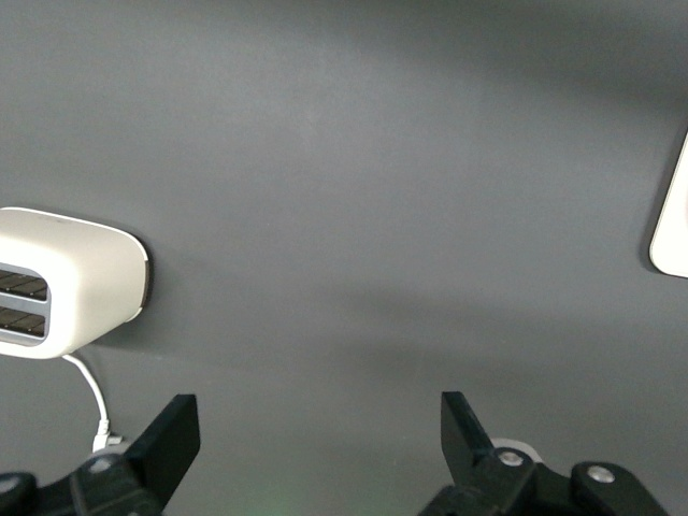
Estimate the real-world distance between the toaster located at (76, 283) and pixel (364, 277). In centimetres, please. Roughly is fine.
34 centimetres

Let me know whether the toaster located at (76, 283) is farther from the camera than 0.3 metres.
Yes

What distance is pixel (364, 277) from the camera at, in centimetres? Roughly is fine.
58 centimetres

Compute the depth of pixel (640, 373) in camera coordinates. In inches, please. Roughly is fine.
23 inches

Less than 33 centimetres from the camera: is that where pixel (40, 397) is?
No

